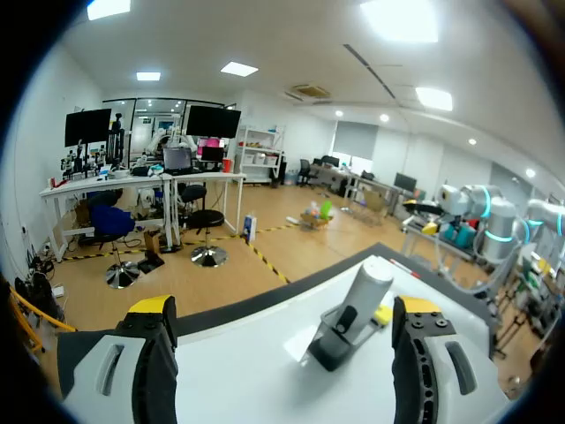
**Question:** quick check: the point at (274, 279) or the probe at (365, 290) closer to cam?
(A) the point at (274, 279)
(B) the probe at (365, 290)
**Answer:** (B)

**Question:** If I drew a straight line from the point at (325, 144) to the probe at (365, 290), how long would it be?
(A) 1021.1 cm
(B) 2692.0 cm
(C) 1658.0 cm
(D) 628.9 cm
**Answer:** (D)

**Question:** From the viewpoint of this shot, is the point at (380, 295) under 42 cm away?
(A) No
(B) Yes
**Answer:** (B)

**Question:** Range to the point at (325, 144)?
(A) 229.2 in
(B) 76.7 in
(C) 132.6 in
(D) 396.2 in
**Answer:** (A)

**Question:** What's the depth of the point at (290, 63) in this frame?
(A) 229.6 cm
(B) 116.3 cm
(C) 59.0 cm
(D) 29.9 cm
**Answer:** (A)

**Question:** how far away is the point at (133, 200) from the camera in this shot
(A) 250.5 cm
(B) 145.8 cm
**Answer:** (A)

